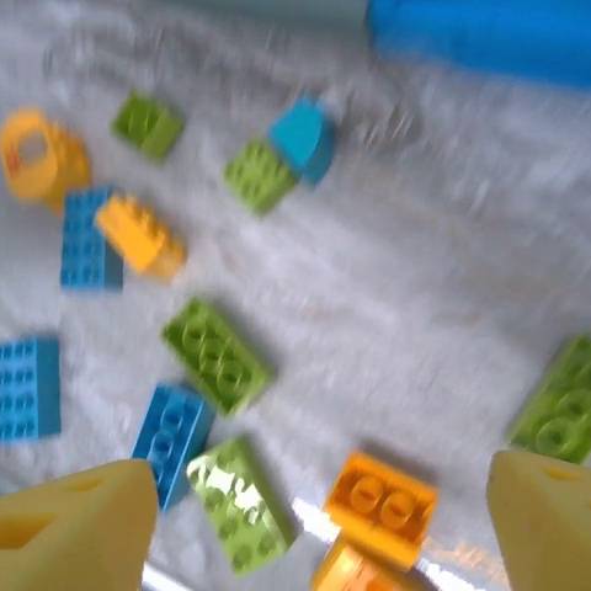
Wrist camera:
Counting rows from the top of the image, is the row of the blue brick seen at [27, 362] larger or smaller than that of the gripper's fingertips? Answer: The row number is smaller for the blue brick seen at [27, 362].
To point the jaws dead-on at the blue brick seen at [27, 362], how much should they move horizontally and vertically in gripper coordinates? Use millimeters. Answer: To line the gripper up with the blue brick seen at [27, 362] in its own frame, it should move 179 mm to the left and 92 mm down.
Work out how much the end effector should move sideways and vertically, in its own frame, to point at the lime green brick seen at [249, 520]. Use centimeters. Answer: Move 3.5 cm to the left and 14.0 cm down.
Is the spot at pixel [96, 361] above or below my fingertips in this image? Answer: In the image, the spot at pixel [96, 361] is above the fingertips.
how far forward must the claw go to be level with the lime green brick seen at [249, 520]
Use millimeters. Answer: Around 107 mm to go.
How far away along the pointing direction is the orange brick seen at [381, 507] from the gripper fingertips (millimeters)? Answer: Around 94 mm forward.
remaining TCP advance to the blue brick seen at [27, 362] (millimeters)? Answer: 182 mm forward.
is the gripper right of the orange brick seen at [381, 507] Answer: No.
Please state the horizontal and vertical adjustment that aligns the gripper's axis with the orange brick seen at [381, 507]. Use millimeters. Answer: Aligning the claw with the orange brick seen at [381, 507] in gripper coordinates takes 30 mm to the right and 117 mm down.
